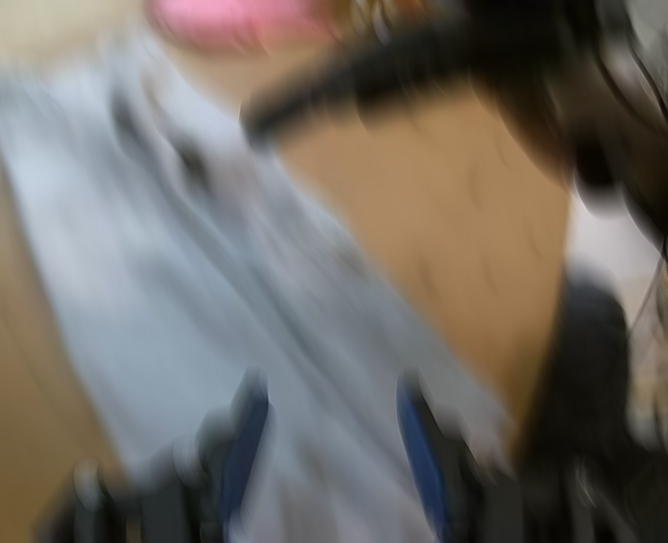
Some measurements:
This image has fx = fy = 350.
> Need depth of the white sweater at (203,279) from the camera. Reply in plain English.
Relative to the camera, the white sweater at (203,279) sits at a depth of 16.8 centimeters.
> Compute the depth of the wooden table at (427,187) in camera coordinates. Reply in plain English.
Looking through the camera, the wooden table at (427,187) is about 27.2 centimeters away.
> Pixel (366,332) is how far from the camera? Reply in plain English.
Pixel (366,332) appears at a camera distance of 18.1 centimeters.
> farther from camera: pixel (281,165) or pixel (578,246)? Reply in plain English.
Checking pixel (281,165) against pixel (578,246), the farther from the camera turns out to be pixel (578,246).
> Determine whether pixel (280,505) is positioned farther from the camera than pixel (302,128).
no
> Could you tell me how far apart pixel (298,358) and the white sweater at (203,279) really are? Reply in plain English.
The white sweater at (203,279) lies at a distance from pixel (298,358) of about 6.1 centimeters.
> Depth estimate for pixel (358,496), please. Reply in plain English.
The estimated depth of pixel (358,496) from the camera is 13.7 centimeters.
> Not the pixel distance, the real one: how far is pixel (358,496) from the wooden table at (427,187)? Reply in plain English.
Measured in 3D, the distance from pixel (358,496) to the wooden table at (427,187) is 22.6 centimeters.
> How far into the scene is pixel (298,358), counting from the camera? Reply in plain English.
Pixel (298,358) appears at a camera distance of 16.4 centimeters.
